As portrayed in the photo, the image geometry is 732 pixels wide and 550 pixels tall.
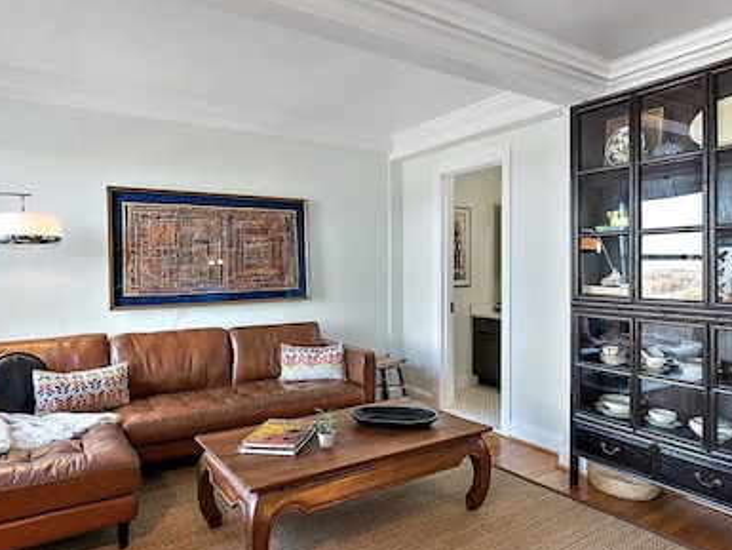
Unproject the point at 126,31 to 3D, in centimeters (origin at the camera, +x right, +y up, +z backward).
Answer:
(-125, 128, -292)

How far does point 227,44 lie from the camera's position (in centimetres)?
304

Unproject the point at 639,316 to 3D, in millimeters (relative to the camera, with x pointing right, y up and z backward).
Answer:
(1490, -225, -2817)

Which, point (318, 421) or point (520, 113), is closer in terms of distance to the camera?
point (318, 421)

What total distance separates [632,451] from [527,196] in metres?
1.88

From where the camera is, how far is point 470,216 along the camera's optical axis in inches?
225

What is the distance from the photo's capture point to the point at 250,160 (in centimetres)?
459

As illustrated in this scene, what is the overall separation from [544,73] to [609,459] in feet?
7.19

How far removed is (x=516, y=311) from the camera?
4007mm

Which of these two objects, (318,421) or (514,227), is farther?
(514,227)

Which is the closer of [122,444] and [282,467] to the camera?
[282,467]

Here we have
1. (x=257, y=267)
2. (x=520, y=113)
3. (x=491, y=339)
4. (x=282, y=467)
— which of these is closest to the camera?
(x=282, y=467)

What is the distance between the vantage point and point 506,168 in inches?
161

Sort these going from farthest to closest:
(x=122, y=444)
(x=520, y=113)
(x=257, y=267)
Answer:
(x=257, y=267)
(x=520, y=113)
(x=122, y=444)

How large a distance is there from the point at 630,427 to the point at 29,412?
3.46 meters

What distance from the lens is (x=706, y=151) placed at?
2512mm

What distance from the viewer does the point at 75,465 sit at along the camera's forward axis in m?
2.49

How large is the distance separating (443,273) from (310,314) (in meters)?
1.26

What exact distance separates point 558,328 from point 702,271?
1215 millimetres

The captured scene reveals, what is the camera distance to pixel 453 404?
5.01 meters

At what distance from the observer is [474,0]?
7.94 ft

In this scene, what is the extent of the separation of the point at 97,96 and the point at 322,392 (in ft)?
8.60

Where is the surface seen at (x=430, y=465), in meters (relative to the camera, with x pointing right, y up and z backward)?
(0.33, -0.94, -2.66)
